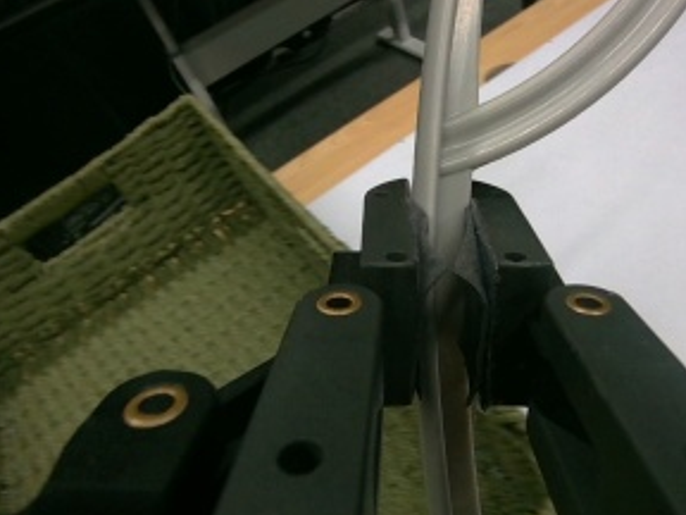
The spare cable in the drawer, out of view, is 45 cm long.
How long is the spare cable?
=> The spare cable is 45 cm long.
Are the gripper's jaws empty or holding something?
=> The jaws are holding something.
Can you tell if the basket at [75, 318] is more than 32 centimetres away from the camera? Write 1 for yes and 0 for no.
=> 1
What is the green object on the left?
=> A woven basket.
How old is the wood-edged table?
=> Can't tell from the photo.
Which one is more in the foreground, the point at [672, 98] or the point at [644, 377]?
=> the point at [644, 377]
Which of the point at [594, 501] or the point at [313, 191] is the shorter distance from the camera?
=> the point at [594, 501]
